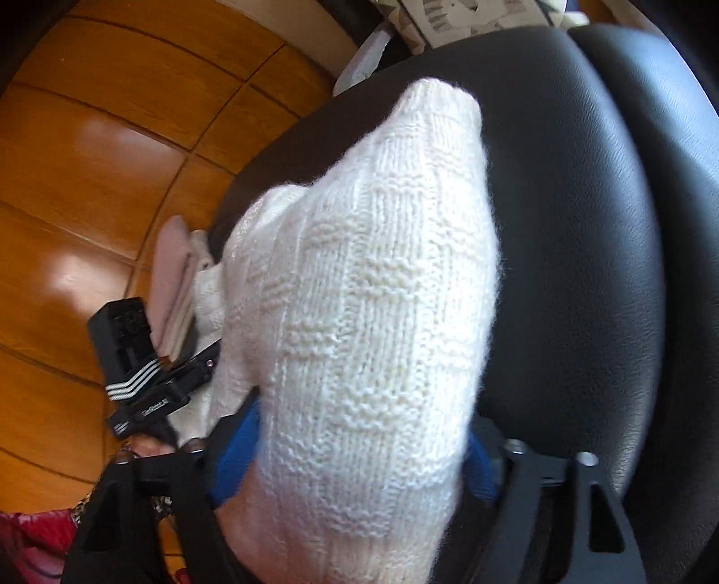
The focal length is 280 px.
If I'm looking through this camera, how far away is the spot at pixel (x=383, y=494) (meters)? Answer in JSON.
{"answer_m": 0.069}

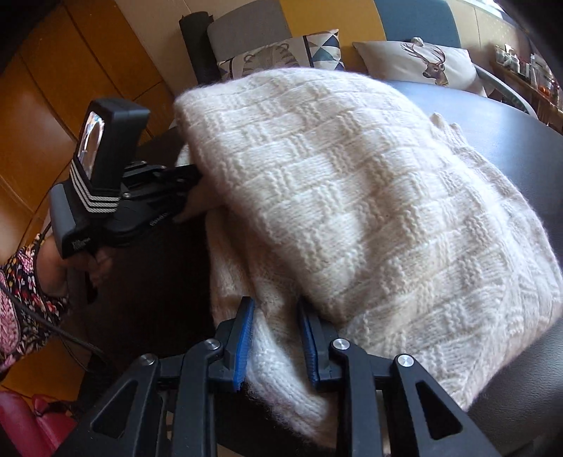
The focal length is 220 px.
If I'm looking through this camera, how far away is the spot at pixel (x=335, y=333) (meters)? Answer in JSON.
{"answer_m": 0.084}

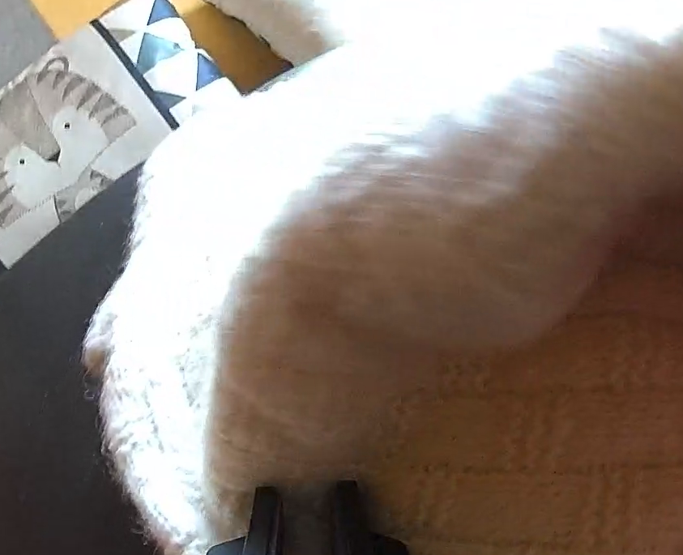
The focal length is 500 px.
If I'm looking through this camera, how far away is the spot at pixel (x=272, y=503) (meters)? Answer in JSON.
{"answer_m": 0.098}

